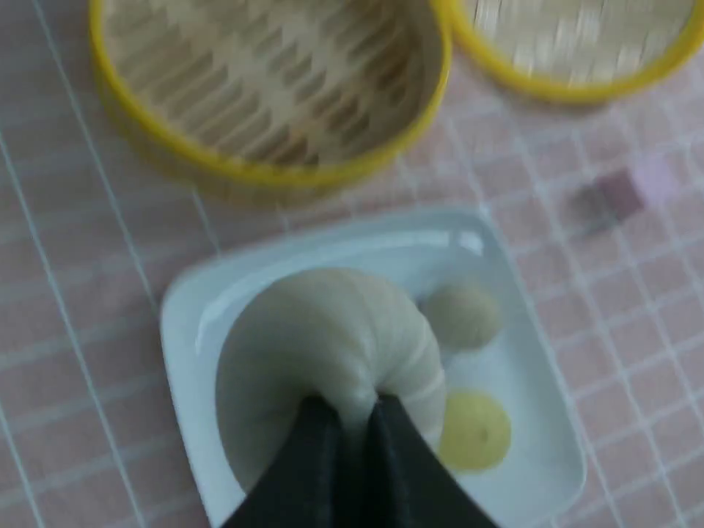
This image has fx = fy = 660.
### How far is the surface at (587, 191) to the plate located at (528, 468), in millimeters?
207 mm

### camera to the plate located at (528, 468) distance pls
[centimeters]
41.9 cm

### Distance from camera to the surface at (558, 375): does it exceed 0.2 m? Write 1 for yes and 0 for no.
1

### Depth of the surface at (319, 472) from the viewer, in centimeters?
8.7 cm

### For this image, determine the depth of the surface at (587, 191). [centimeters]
49.7 cm

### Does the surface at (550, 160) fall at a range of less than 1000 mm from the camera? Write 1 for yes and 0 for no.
1

